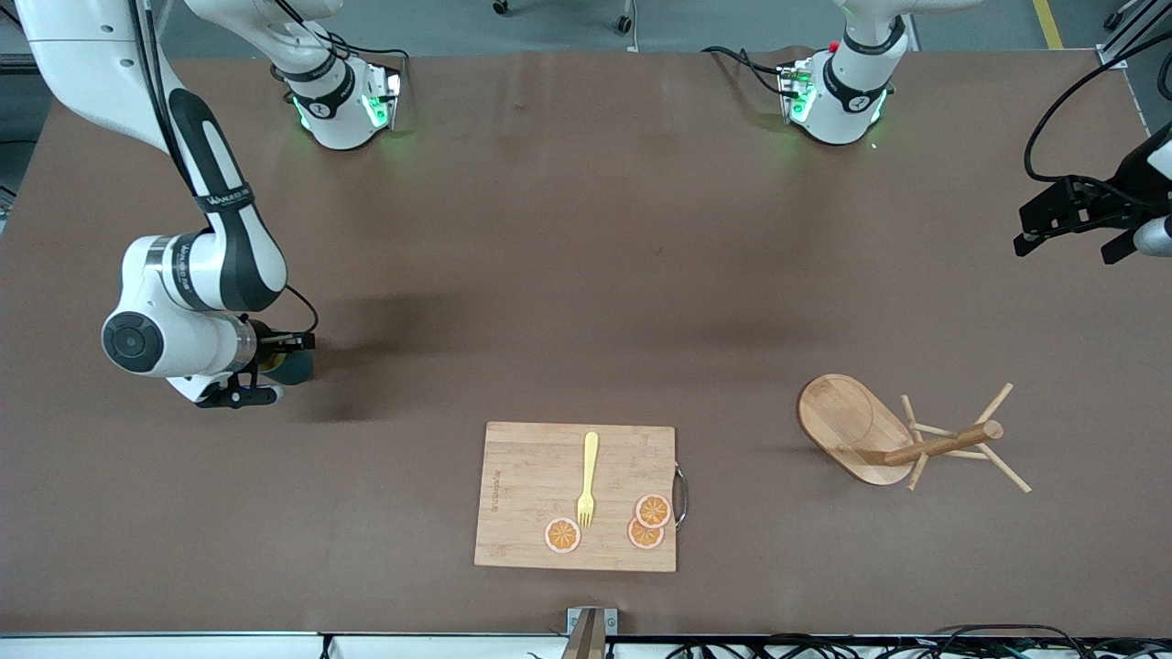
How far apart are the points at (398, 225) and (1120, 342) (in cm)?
138.4
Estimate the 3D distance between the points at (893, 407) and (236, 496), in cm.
115.5
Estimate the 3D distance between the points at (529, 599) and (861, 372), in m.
0.701
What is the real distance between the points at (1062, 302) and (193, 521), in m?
1.618
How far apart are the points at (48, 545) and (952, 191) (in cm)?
178.4
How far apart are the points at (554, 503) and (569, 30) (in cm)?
208.8
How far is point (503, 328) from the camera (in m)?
1.140
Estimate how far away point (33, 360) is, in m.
1.131
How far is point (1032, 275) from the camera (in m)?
1.161
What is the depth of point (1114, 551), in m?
0.979
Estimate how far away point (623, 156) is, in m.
1.263
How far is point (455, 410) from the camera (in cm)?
109.0
